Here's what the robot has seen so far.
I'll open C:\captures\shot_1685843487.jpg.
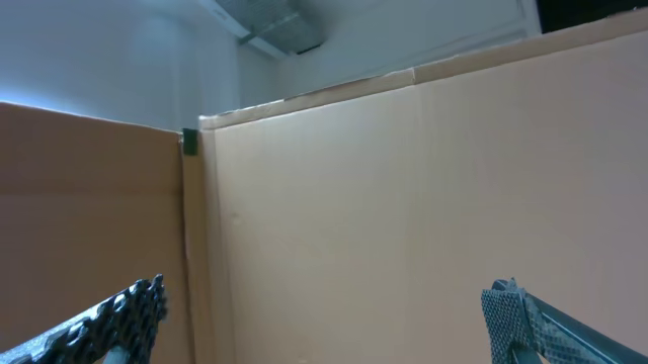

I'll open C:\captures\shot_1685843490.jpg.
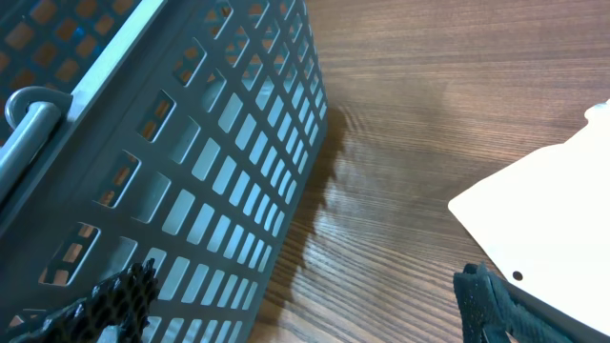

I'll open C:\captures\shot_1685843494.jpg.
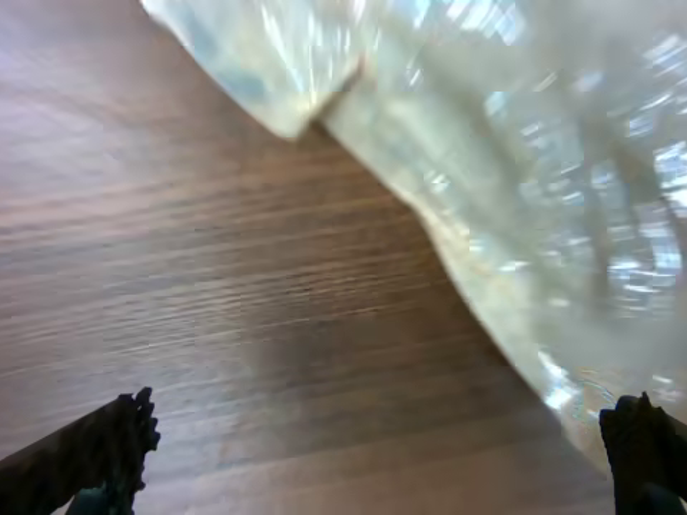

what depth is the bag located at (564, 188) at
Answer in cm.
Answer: 13.2 centimetres.
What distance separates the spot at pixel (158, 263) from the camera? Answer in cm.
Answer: 13.3 centimetres.
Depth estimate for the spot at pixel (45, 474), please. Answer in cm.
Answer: 7.0 centimetres.
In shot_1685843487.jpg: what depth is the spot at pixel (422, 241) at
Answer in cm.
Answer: 58.8 centimetres.
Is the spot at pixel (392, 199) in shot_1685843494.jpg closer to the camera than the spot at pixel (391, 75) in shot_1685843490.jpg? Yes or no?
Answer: Yes.
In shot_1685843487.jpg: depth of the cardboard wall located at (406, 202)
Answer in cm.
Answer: 60.2 centimetres.
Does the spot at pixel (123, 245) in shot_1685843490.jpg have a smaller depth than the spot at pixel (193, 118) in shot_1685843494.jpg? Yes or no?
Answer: No.
